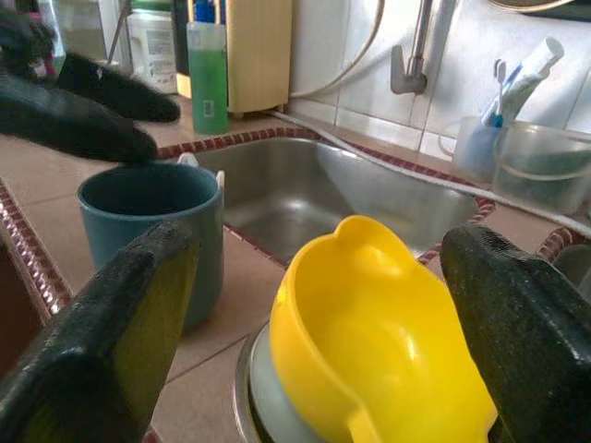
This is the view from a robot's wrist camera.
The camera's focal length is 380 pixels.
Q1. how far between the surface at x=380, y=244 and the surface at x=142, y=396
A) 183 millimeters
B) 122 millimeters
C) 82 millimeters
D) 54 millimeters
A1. A

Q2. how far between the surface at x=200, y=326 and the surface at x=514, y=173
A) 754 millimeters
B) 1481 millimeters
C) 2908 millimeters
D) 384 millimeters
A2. D

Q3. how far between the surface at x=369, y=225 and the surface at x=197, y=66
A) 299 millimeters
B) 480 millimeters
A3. B

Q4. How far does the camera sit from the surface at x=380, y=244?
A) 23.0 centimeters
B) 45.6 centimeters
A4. A

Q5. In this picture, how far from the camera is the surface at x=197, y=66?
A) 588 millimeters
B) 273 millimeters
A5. A

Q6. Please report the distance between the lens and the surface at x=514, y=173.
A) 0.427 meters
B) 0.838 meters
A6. A

